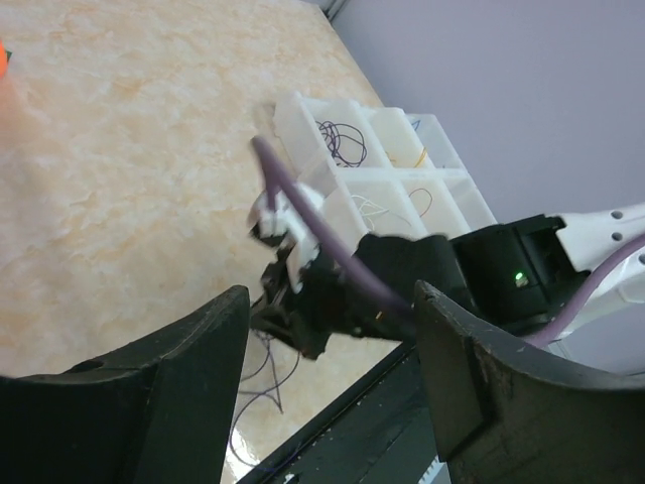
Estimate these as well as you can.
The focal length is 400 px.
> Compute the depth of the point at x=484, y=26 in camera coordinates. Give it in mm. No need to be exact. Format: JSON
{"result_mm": 754}
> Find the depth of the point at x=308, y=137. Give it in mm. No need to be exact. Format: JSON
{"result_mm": 540}
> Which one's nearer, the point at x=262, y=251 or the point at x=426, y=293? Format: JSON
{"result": "point at x=426, y=293"}
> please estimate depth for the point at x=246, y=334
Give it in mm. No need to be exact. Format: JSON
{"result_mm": 146}
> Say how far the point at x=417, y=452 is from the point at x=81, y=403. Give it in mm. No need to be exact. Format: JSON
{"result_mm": 501}
